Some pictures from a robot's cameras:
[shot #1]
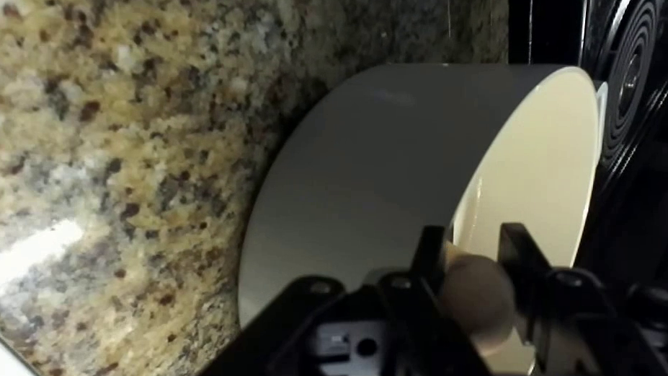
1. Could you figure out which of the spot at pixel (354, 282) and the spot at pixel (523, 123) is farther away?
spot at pixel (523, 123)
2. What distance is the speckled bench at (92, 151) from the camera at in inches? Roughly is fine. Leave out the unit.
8
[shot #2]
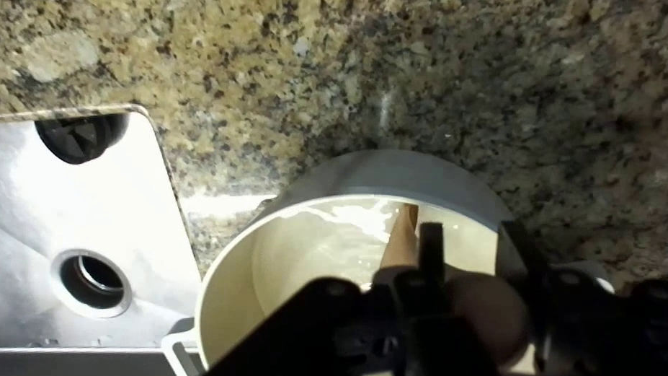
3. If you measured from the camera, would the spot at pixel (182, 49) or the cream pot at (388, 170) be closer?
cream pot at (388, 170)
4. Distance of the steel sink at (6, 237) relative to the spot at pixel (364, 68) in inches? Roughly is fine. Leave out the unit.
23
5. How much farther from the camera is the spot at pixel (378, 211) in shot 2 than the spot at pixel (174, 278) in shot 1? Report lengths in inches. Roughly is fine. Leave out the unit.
7
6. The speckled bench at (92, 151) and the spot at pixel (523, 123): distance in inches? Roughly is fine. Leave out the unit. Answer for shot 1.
10
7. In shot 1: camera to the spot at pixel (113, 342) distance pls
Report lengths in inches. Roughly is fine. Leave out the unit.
9
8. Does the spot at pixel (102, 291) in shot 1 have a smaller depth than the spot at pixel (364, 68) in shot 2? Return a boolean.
true
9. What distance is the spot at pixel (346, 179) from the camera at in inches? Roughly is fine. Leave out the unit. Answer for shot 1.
9
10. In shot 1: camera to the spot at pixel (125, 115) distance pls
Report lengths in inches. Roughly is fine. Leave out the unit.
8
